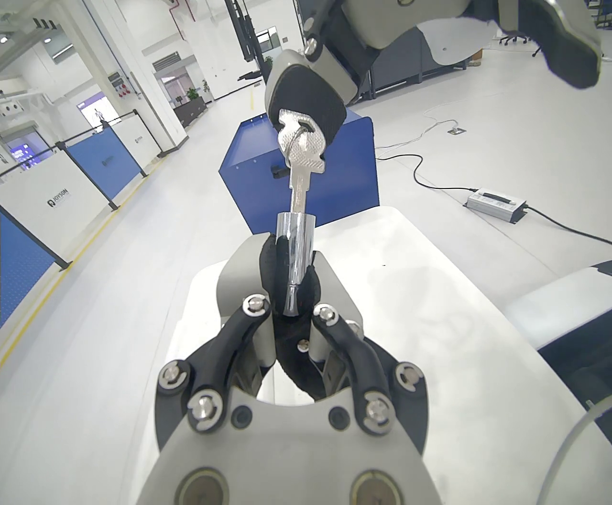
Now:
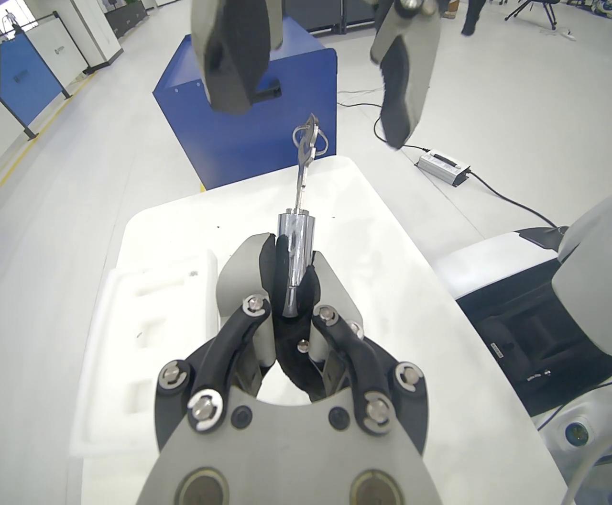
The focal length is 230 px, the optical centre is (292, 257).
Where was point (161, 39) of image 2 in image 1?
[219, 125]
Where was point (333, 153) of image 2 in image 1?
[377, 204]
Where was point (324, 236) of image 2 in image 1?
[377, 285]
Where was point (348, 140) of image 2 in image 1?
[389, 190]
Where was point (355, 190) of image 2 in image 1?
[404, 237]
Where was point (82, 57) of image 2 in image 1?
[157, 144]
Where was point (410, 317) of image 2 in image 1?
[486, 372]
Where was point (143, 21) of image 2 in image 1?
[203, 113]
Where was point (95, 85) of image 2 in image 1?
[167, 166]
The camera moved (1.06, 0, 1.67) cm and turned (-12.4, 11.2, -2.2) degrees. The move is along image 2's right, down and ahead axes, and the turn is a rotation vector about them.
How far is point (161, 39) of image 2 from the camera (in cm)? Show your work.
Match in image 1: (219, 125)
Lens distortion: too large to triangulate
Estimated depth ≈ 453.2 cm
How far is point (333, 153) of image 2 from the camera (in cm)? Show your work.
Match in image 1: (377, 204)
Lens distortion: small
Corrected for the turn = (377, 204) rotated by (12.4, -11.2, 2.2) degrees = (336, 155)
Parallax in x = 336 - 333 = 3 px, too small to triangulate
Estimated depth ≈ 67.0 cm
